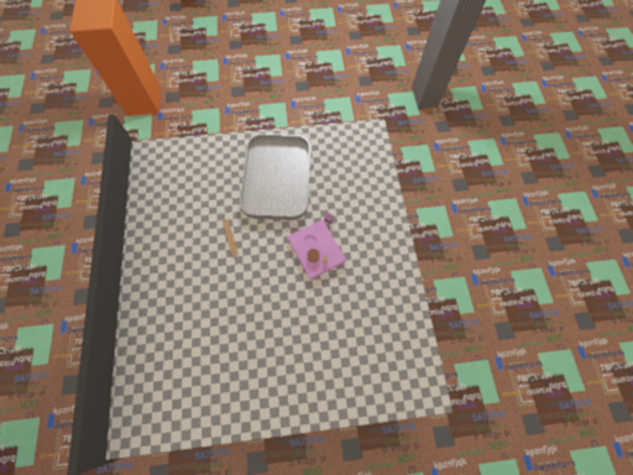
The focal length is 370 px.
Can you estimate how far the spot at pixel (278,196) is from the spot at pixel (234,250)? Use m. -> 0.226 meters
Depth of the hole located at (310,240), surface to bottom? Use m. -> 0.005 meters
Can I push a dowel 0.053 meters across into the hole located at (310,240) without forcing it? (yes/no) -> no
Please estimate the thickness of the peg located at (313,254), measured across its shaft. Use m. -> 0.038 meters
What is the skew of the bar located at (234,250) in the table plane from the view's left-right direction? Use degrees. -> 70 deg
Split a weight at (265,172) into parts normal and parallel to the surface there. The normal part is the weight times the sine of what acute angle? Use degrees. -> 90 deg
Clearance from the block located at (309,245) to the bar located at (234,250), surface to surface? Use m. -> 0.156 meters
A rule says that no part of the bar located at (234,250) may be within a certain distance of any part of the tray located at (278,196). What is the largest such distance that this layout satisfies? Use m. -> 0.051 meters
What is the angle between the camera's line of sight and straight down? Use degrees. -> 22 deg
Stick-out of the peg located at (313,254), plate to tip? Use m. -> 0.016 meters
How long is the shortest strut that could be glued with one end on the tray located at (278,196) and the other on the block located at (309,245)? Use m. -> 0.044 meters
